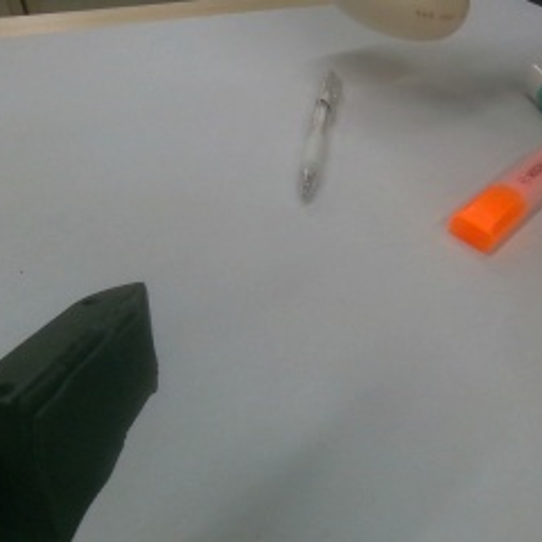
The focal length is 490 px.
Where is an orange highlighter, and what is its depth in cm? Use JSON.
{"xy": [488, 220], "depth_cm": 23.6}
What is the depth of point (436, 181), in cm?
27.7
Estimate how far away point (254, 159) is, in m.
0.269
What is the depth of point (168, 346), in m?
0.176
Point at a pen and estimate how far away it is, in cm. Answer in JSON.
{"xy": [315, 147], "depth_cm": 28.4}
